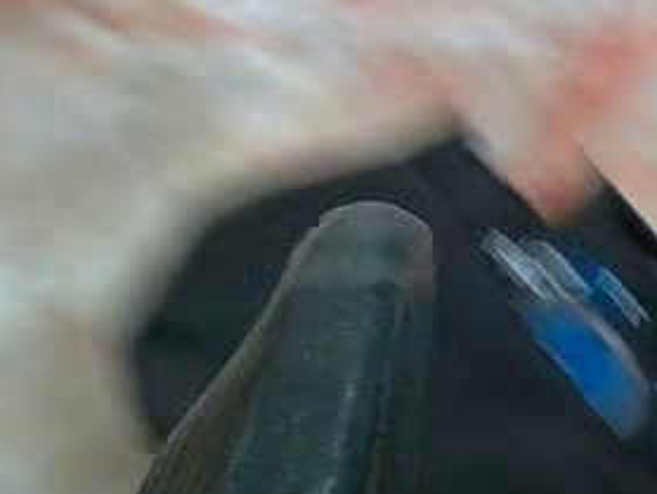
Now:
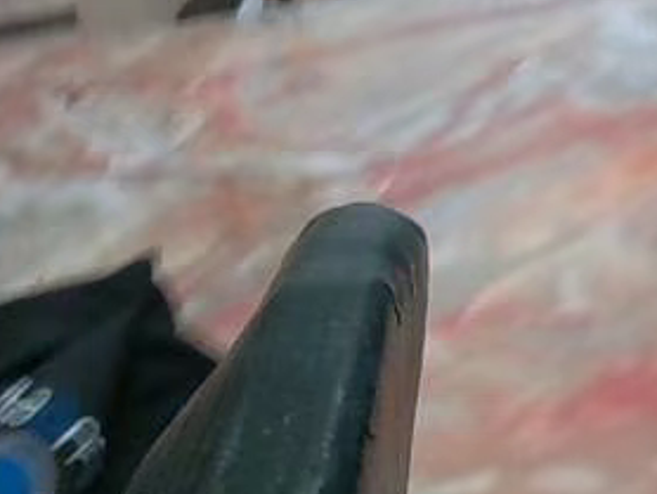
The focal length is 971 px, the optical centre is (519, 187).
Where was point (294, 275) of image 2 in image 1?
on the gripper
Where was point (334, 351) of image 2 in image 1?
on the gripper
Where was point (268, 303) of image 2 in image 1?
on the gripper
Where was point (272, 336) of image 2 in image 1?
on the gripper
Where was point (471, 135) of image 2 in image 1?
out of view
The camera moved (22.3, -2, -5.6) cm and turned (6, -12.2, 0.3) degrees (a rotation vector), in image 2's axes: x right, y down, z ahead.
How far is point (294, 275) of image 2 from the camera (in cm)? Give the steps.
Match in image 1: it moves with the camera, so can't triangulate
Estimated depth: about 8.5 cm
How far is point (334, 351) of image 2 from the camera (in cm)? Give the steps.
Match in image 1: it moves with the camera, so can't triangulate
Estimated depth: about 6.9 cm
